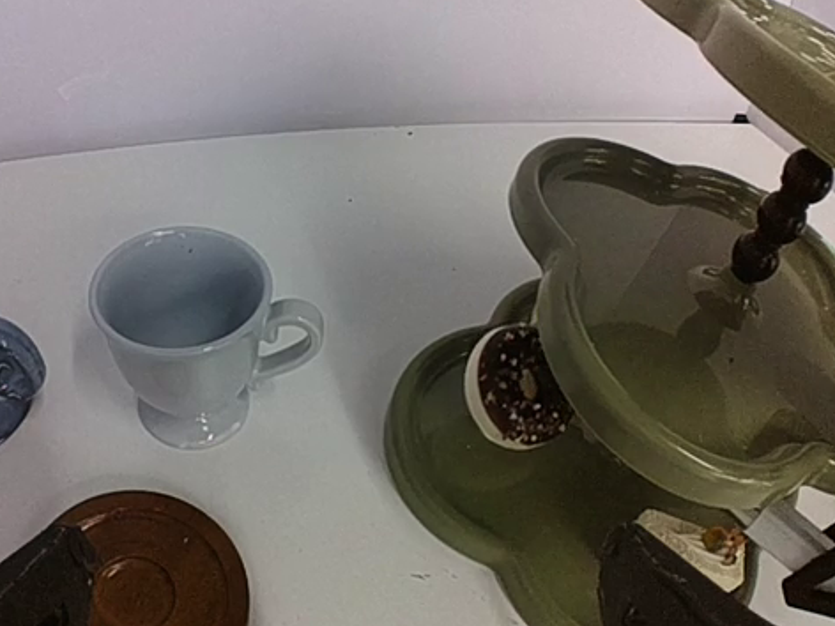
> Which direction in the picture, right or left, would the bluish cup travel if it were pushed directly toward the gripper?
right
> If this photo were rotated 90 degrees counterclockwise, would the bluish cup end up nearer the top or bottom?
bottom
